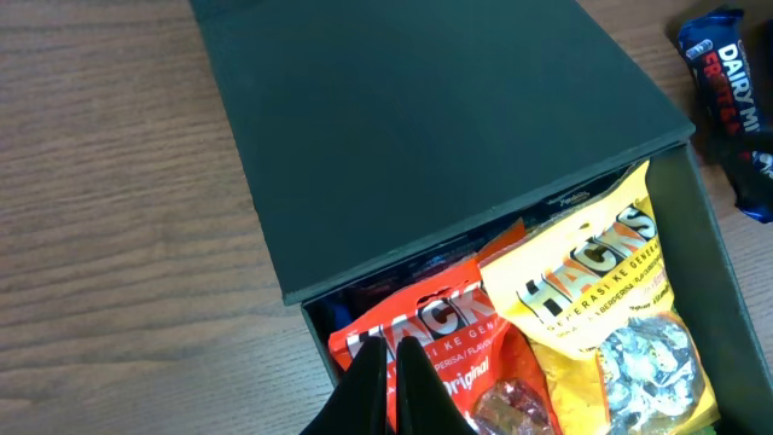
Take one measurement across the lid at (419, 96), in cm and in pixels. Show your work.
Physical size ≈ 19.6 cm
Edges: (239, 152), (609, 38)
Size in the image = √((609 − 239)² + (152 − 38)²) = 387 px
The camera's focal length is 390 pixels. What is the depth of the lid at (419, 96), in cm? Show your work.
Distance = focal length × physical size ÷ size in the image = 390 × 19.6 ÷ 387 = 19.8 cm
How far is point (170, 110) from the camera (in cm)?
22.8
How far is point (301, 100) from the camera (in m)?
0.198
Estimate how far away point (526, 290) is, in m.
0.189
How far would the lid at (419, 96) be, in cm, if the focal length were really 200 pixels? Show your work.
Distance = focal length × physical size ÷ size in the image = 200 × 19.6 ÷ 387 = 10.1 cm
